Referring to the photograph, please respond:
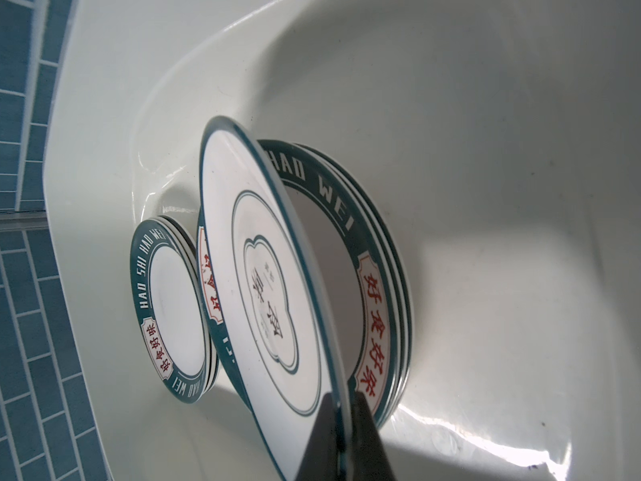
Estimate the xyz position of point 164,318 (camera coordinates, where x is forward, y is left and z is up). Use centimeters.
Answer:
(32.6, 18.1, -8.6)

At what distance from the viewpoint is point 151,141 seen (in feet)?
0.881

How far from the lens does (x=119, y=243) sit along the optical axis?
338 mm

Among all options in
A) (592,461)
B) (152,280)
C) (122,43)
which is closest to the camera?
(592,461)

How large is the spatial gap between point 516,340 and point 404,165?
86mm

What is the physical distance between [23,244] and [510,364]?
2.942ft

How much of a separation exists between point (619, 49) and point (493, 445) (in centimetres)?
15.1

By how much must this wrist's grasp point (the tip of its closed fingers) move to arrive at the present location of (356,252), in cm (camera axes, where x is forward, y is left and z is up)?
(2.6, -1.0, 4.8)

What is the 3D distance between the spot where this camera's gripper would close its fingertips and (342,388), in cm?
2.0

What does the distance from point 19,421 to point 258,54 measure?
0.844 m

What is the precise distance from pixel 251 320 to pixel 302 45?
6.07 inches

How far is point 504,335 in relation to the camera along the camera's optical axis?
4.35 inches

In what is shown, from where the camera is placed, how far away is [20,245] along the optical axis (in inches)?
24.67

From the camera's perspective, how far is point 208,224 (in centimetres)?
18.8

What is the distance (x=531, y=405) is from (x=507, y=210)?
7.7 cm

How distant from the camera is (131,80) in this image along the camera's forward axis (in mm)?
193

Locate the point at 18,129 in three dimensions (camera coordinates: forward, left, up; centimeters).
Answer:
(34.2, 35.2, 12.1)

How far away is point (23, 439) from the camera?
58.0cm

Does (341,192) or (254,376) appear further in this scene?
(254,376)

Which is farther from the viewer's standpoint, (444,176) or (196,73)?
(196,73)

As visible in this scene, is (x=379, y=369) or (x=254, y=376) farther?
(x=254, y=376)

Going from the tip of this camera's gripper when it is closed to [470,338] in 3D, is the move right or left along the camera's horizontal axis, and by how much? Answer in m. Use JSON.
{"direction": "right", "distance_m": 0.063}

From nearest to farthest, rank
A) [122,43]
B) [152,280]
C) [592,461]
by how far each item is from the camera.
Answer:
[592,461] < [122,43] < [152,280]

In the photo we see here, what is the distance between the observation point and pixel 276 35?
0.142 metres

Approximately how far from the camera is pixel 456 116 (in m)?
0.112

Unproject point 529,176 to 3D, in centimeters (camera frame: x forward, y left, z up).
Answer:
(9.9, -8.0, 2.3)

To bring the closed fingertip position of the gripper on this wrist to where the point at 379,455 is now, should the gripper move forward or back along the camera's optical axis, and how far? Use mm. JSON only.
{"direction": "back", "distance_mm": 29}
